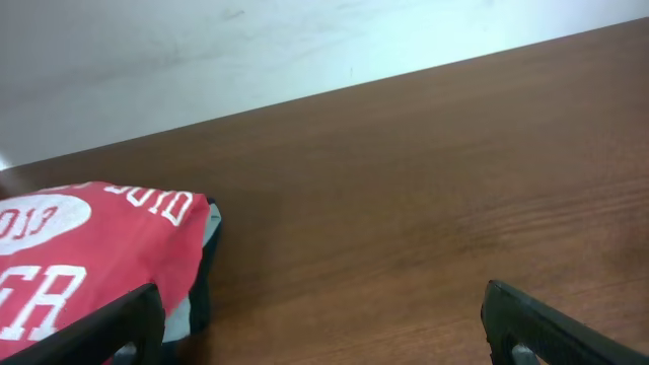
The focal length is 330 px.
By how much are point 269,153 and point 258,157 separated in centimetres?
1.8

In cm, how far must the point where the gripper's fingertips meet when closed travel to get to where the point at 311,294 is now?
23.4

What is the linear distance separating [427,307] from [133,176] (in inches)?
18.87

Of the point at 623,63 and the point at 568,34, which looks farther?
the point at 568,34

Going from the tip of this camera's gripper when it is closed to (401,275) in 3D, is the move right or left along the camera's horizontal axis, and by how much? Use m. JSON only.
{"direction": "right", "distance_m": 0.073}

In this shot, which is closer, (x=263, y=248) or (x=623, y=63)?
(x=263, y=248)

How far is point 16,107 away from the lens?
567mm

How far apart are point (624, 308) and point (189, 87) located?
0.648 meters

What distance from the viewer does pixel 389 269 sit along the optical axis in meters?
0.323

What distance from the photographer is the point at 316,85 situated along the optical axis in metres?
0.629

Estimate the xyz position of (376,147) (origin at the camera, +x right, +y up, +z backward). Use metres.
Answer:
(0.073, 0.051, -0.477)

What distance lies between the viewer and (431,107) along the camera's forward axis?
1.751ft

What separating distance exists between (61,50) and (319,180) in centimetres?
47.5

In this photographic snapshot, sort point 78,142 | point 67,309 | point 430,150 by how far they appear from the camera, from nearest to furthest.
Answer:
point 67,309, point 430,150, point 78,142

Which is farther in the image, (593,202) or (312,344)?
(593,202)

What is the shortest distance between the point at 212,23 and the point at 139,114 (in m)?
0.220

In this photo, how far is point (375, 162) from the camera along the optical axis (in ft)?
1.480

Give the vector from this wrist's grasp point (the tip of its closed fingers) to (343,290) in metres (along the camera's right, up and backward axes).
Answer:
(0.017, -0.069, -0.219)

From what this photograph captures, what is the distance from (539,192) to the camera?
1.196ft

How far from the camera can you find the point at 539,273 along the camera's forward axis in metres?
0.294

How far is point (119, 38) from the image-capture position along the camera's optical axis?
1.726 feet

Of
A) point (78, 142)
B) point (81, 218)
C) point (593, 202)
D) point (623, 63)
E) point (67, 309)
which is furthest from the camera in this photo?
point (78, 142)

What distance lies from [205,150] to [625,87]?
65.6 cm

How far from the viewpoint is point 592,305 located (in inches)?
10.48

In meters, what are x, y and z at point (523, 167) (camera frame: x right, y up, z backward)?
(0.240, 0.019, -0.397)

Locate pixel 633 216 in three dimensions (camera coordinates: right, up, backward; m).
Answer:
(0.303, -0.033, -0.321)

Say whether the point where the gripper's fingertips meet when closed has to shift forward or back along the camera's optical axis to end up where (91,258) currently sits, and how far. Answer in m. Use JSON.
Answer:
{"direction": "forward", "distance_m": 0.142}
